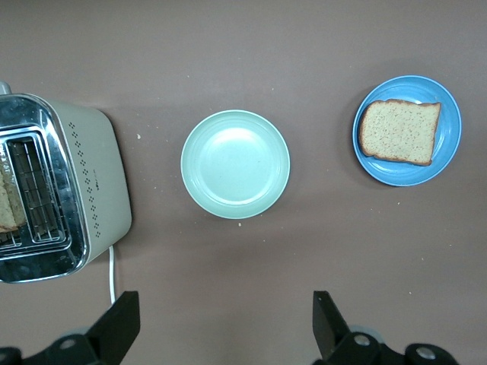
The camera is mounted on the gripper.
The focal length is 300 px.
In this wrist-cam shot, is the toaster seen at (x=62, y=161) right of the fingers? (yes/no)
No.
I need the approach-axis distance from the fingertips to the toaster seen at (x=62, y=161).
Roughly 219 millimeters.
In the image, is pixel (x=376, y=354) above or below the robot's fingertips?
Below.
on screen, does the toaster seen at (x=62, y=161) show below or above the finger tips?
Above.
